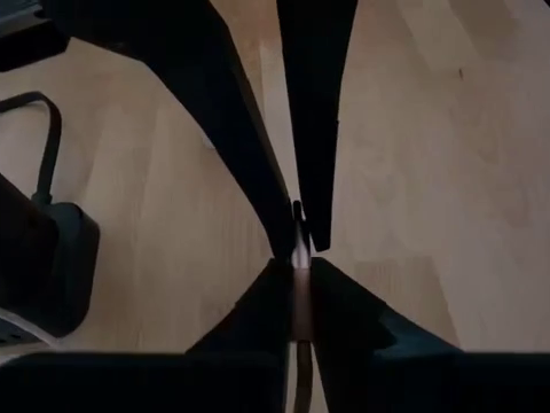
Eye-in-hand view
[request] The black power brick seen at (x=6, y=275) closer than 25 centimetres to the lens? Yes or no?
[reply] Yes
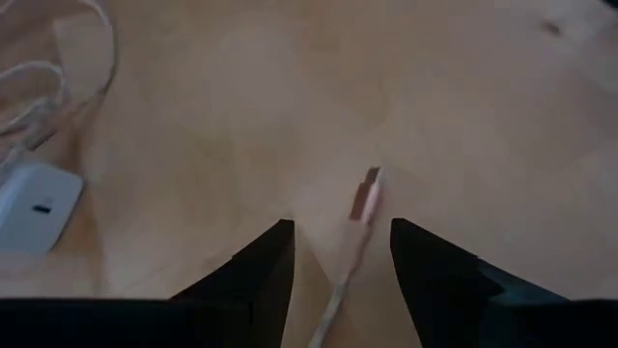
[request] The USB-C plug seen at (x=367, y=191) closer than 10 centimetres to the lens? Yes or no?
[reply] No
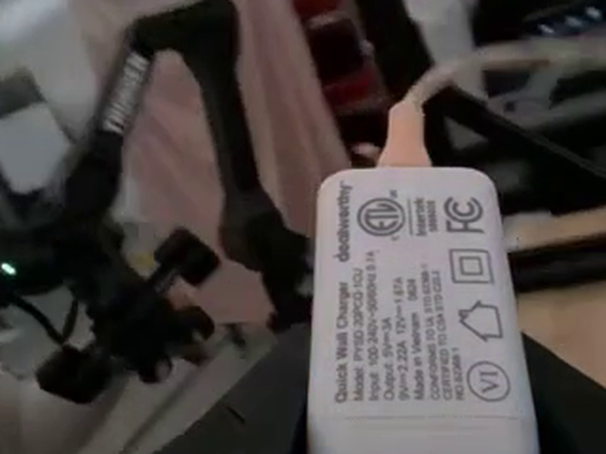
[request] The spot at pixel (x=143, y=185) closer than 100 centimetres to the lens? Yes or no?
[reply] No
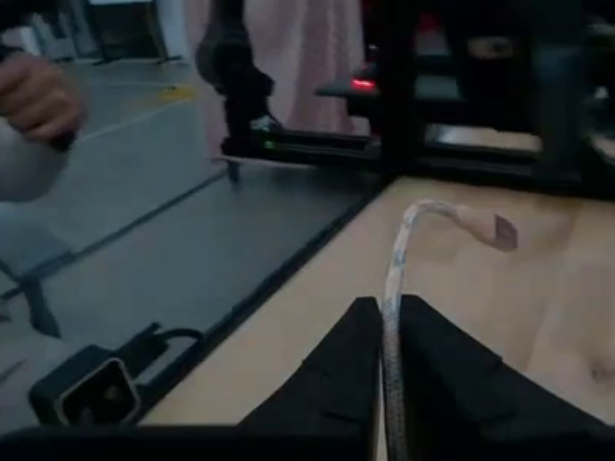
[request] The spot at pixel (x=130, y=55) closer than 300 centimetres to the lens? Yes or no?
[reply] No
